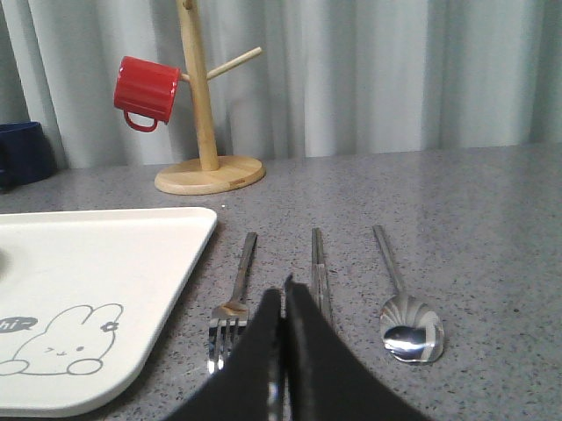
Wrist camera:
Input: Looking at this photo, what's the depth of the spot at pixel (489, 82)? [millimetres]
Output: 624 mm.
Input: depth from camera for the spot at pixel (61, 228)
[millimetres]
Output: 460 mm.
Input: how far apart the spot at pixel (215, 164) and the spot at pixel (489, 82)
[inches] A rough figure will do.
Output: 16 in.
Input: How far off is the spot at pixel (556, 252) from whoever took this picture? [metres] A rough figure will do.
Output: 0.35 m.
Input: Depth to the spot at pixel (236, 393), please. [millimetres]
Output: 68 mm.
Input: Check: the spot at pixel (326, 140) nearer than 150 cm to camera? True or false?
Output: True.
